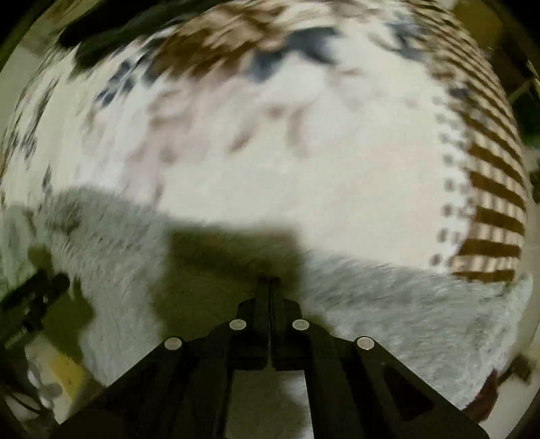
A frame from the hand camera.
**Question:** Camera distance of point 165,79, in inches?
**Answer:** It's about 5.2 in away.

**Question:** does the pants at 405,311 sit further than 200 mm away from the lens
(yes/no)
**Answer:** no

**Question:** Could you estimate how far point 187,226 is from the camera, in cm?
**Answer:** I'd say 13.4 cm.

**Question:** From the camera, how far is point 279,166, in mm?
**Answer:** I'd estimate 122 mm.

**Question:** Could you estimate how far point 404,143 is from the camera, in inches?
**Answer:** Its depth is about 4.6 in.

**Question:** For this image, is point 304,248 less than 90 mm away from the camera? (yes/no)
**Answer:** no

